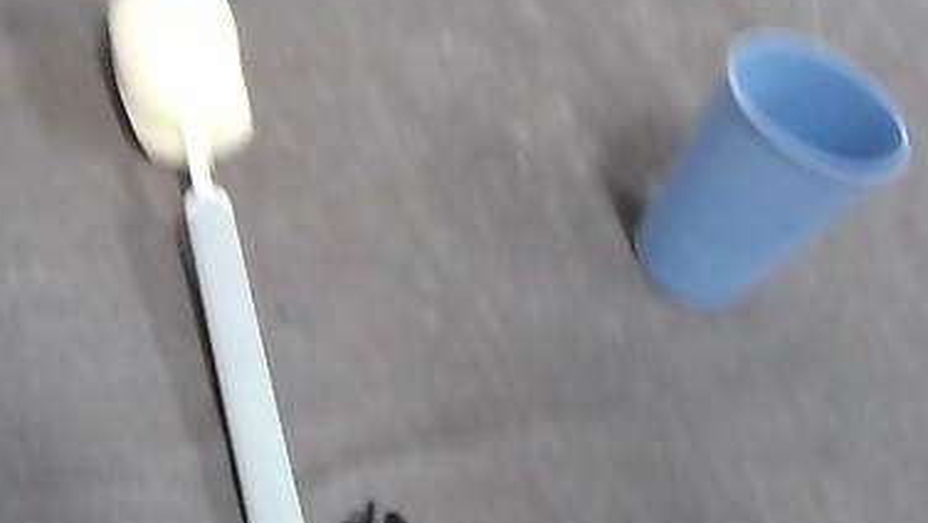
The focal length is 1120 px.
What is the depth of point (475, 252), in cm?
50.4
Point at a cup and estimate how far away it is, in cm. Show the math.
Pixel: (746, 193)
Opposite edges: (706, 104), (809, 237)
Size in pixels = sqrt((809 - 706)**2 + (237 - 104)**2) = 168 px
Actual size ~ 7.2 cm
Distance = focal length * actual size / size in pixels = 1120 * 7.2 / 168 = 48.0 cm
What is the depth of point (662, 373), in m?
0.493
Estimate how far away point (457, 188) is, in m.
0.526
